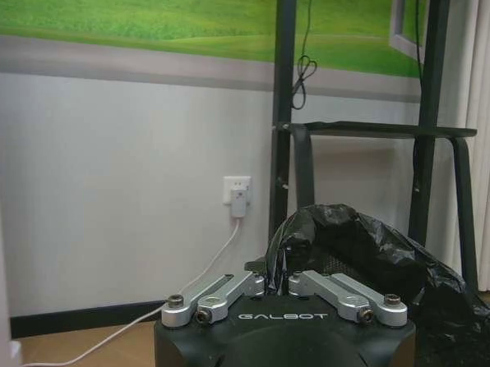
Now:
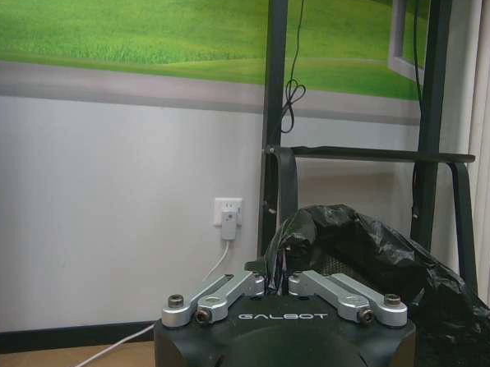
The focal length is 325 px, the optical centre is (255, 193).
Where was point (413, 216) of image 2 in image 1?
[414, 190]
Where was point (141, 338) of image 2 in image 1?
[154, 318]
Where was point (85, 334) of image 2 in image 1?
[98, 316]
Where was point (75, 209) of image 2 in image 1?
[83, 191]
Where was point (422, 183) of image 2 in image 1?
[422, 158]
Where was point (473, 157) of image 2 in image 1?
[473, 131]
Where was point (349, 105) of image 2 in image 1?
[352, 82]
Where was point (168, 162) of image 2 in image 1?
[177, 142]
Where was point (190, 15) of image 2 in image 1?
out of view
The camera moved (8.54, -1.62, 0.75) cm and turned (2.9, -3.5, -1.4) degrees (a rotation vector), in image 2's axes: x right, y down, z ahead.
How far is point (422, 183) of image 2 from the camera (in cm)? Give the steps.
Same point in image 1: (422, 158)
Lens distortion: small
Without the rotation = (422, 158) rotated by (-2.9, 3.5, 1.4) degrees = (448, 178)
Shift in x = 448 - 422 = 26 px
Pixels from centre = 448 - 255 = 193 px
Depth = (focal length · move right - pixels from centre · move ahead) / shift = (325 · 8.54 - 193 · 0.75) / 26 = (2775.5 - 144.75) / 26 = 2630.75 / 26 = 101.2 cm
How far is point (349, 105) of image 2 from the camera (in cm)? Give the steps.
Same point in image 1: (352, 82)
Lens distortion: small
Without the rotation = (352, 82) rotated by (-2.9, 3.5, 1.4) degrees = (375, 101)
Shift in x = 375 - 349 = 26 px
Pixels from centre = 375 - 255 = 120 px
Depth = (focal length · move right - pixels from centre · move ahead) / shift = (325 · 8.54 - 120 · 0.75) / 26 = (2775.5 - 90) / 26 = 2685.5 / 26 = 103.3 cm
